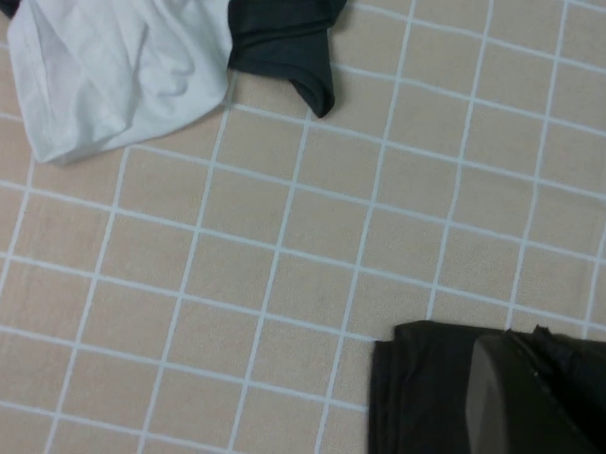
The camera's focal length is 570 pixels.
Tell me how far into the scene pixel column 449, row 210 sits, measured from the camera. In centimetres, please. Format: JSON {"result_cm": 34.0}
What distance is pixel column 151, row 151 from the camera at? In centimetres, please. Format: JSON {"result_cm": 32.6}
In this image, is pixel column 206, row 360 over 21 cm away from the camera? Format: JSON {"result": true}
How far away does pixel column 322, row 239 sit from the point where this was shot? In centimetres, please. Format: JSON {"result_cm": 33.1}
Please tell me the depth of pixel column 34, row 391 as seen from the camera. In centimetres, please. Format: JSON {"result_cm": 30.9}
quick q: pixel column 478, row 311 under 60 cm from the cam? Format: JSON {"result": true}
